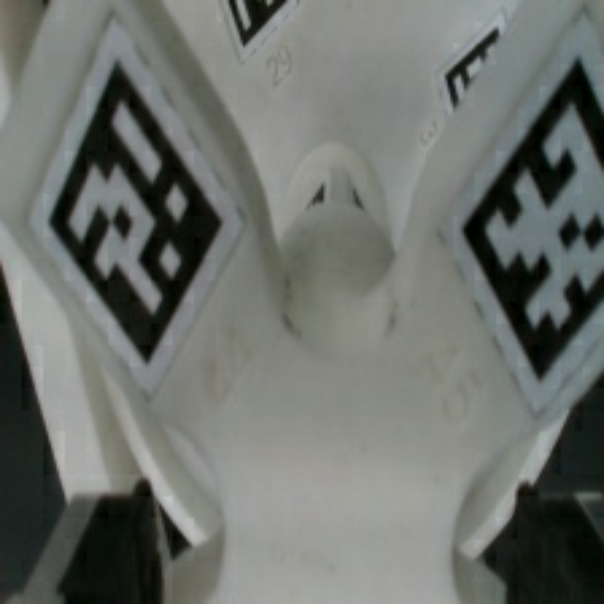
depth at pixel [225, 192] ... 6 cm.
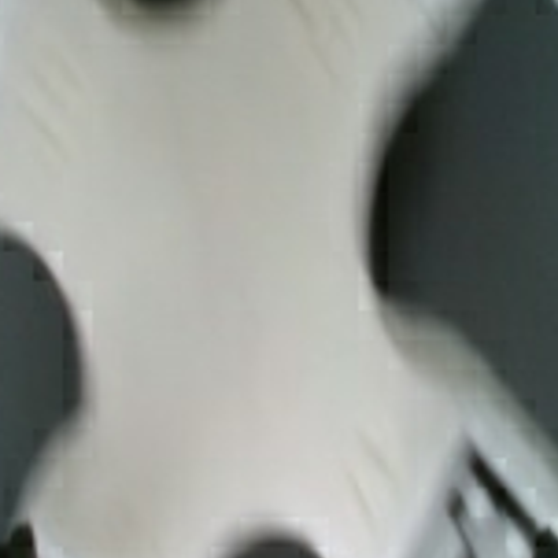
depth at pixel [541, 260] ... 13 cm.
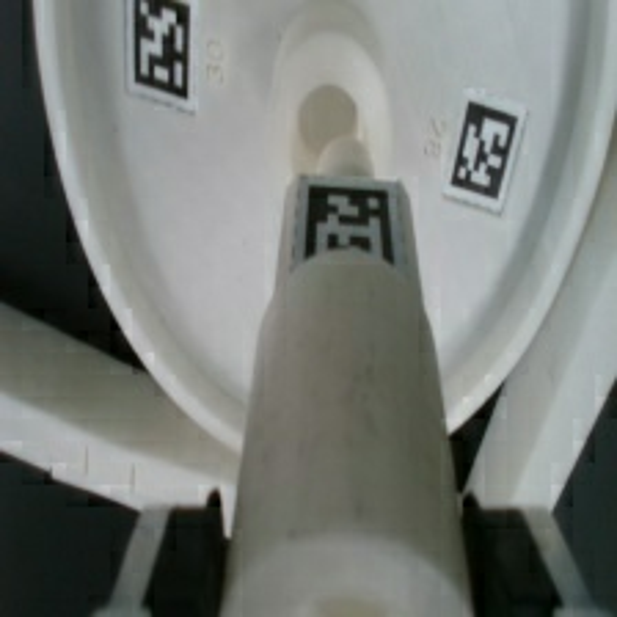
depth at pixel [15, 161] ... 18 cm.
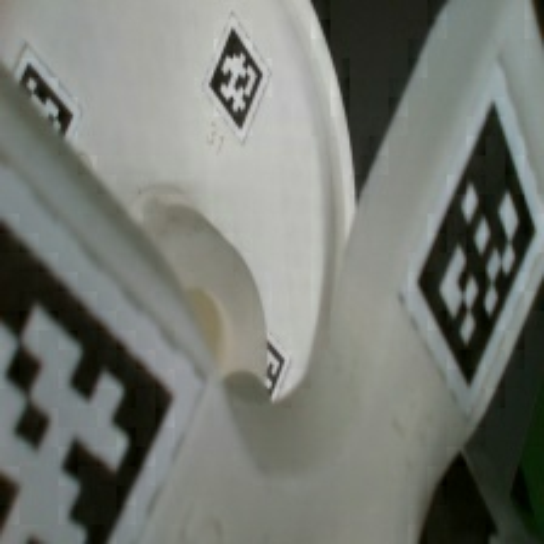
depth at pixel [256, 319] ... 9 cm.
